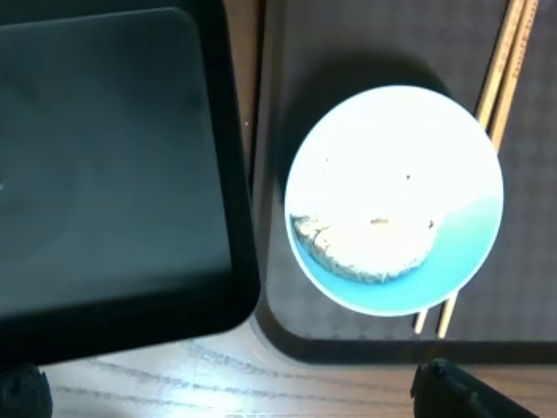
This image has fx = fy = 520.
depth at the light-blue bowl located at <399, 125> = 28.6 cm
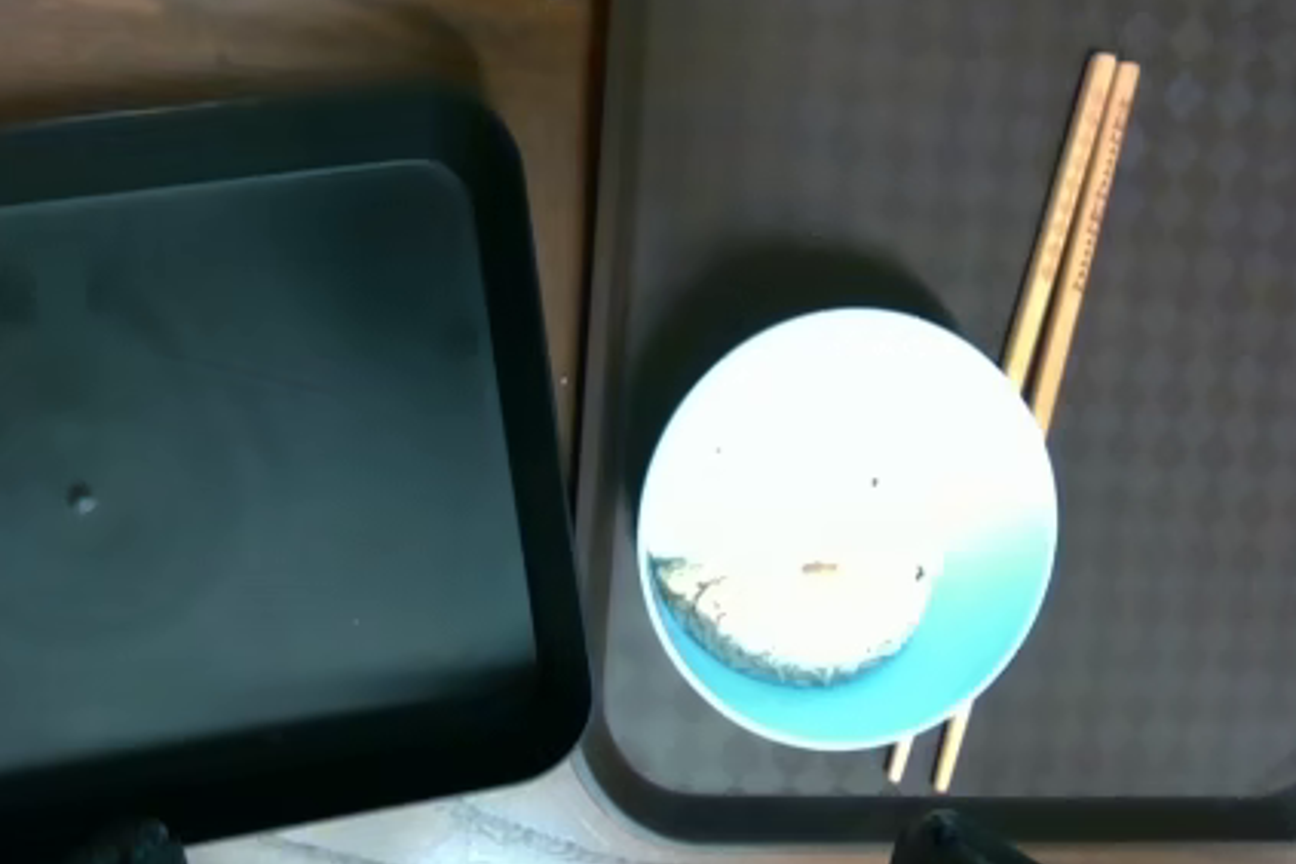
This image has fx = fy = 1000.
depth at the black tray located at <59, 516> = 28.8 cm
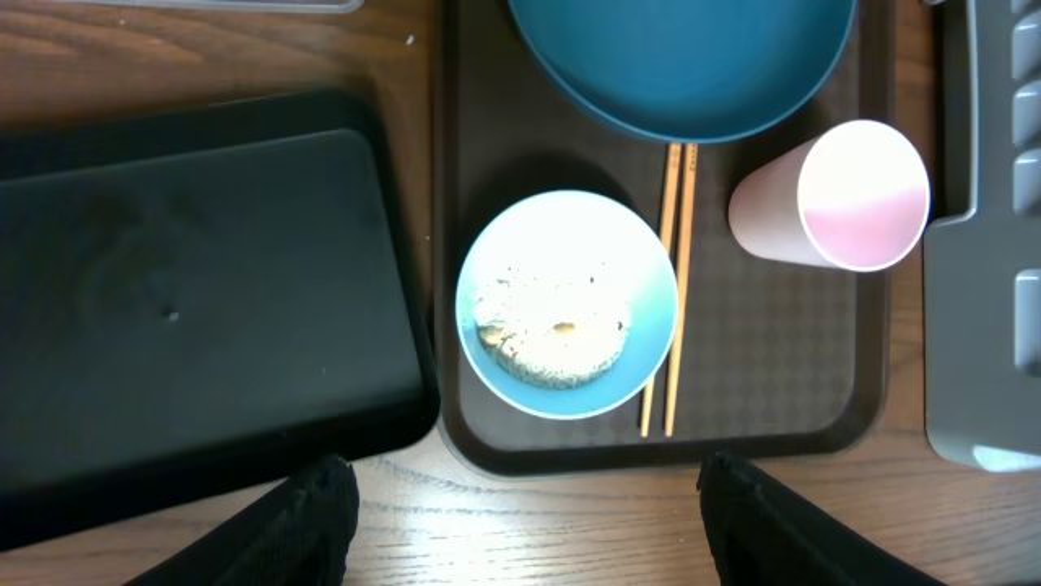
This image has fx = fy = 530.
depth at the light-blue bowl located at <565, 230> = 30.0 cm
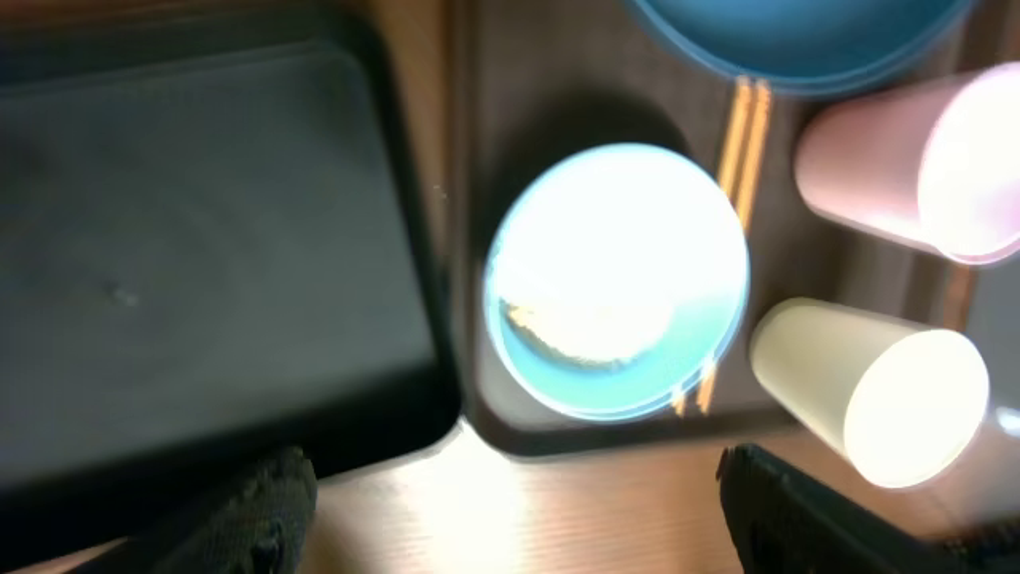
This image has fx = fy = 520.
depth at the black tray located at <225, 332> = 23.7 cm
